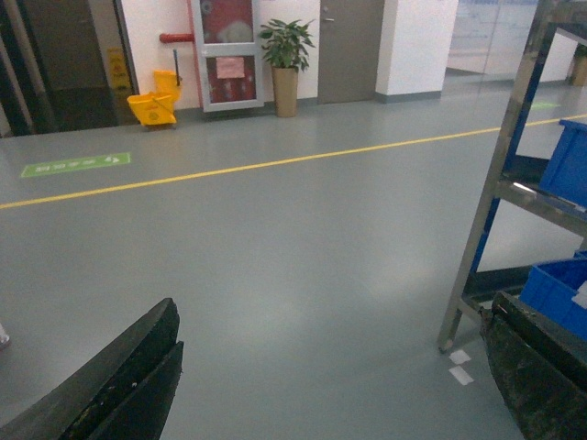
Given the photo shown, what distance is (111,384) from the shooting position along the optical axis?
70 millimetres

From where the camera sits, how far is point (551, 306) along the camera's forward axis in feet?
3.390

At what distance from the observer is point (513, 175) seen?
98.7 centimetres

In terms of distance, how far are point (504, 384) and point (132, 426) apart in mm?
87

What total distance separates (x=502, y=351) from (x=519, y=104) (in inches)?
38.12

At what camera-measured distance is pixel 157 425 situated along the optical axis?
88 millimetres

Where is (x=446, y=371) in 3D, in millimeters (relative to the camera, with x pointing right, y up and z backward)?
(495, -494, -1275)

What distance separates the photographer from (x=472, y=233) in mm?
1079

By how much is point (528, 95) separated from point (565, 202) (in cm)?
28.1

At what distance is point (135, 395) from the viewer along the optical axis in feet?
0.249

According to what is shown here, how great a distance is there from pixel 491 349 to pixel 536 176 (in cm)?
107.8

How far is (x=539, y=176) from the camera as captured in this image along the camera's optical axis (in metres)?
0.989

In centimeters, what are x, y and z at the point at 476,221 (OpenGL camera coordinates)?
(49.6, 2.2, -105.7)

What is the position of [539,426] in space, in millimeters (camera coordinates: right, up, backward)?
(52, -43, -81)

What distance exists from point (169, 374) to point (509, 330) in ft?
0.277

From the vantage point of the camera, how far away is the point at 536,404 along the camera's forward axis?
8.1 cm

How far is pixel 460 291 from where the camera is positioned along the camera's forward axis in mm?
1167
